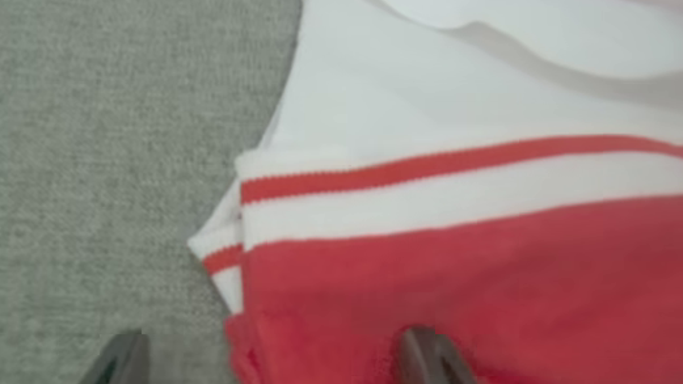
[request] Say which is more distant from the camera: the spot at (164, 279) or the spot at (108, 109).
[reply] the spot at (108, 109)
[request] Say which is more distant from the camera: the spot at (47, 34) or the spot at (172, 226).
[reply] the spot at (47, 34)
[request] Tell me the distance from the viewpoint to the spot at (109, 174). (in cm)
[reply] roughly 12.2 cm
